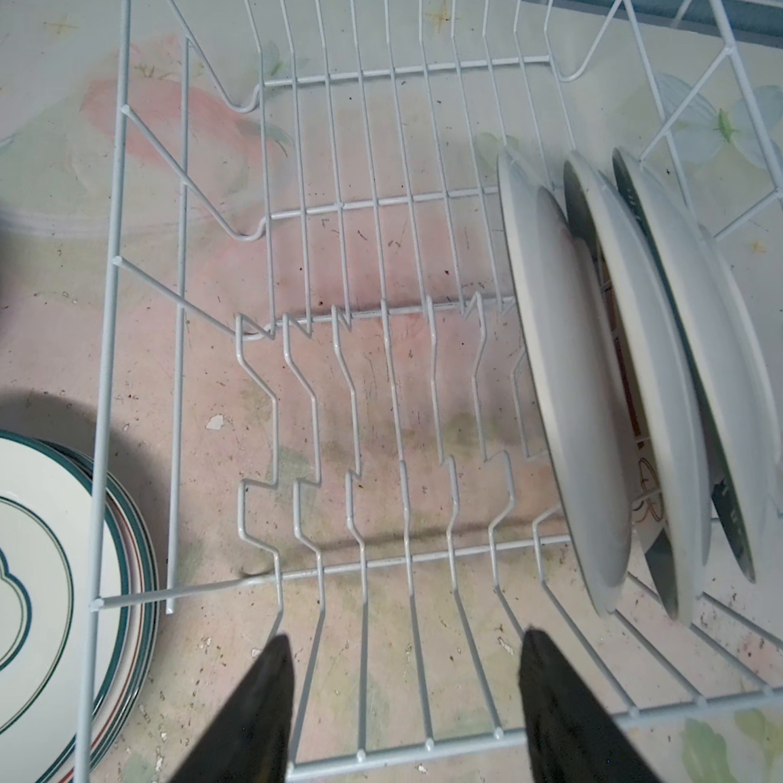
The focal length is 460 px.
Assess: does a 6 inches forward motion of the gripper take the fingertips past the dish rack at (452, 298)?
A) Yes
B) No
B) No
Looking at this image, is the gripper to the left of the pale plate at (556, 281)?
A) Yes
B) No
A) Yes
Which vertical direction in the image should the gripper move in to line up with the pale plate at (556, 281)?
A) up
B) down
A) up
gripper close to the dish rack at (452, 298): should it move right or left to back off?
A) left
B) right
A) left
